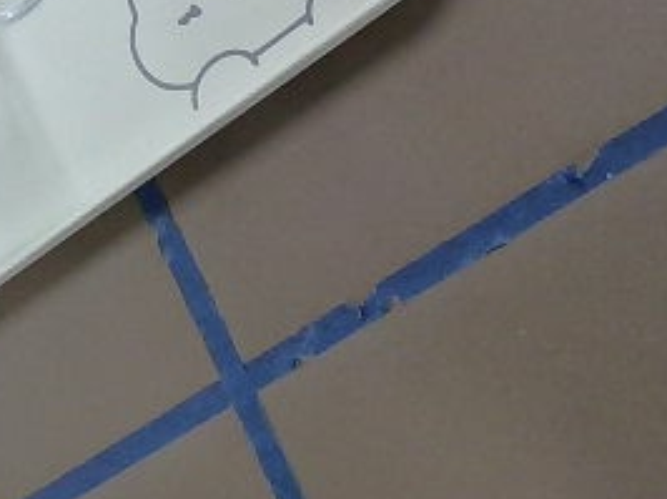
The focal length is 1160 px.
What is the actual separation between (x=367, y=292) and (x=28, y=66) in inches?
6.26

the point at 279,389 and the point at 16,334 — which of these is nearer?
the point at 279,389

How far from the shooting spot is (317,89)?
1.216ft

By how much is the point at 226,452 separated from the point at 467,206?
11.4 cm

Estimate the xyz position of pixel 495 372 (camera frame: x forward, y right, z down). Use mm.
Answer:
(342, 47, 36)

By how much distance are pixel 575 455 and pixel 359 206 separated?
99 millimetres

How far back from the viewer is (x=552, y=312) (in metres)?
0.33

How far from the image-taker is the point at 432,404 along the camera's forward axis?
350 millimetres

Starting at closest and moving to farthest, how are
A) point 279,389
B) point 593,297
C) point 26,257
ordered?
point 593,297 → point 279,389 → point 26,257

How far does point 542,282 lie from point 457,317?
2.8 cm

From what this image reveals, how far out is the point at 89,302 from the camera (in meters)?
0.41

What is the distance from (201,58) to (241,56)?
0.02m

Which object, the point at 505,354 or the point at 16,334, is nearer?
the point at 505,354

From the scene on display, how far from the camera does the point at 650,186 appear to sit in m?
0.32

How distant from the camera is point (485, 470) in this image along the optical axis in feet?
1.12

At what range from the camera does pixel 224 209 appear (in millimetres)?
385

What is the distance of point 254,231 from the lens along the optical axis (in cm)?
37.9

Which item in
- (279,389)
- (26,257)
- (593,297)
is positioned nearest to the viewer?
(593,297)

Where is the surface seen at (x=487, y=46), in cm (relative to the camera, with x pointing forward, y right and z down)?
(34.5, 4.6, -6.1)

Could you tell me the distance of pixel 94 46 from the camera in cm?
40.9

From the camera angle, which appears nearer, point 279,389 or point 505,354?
point 505,354

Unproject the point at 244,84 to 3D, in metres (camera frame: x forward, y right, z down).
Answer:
(0.381, -0.029, -0.055)

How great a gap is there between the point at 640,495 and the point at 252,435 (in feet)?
0.41
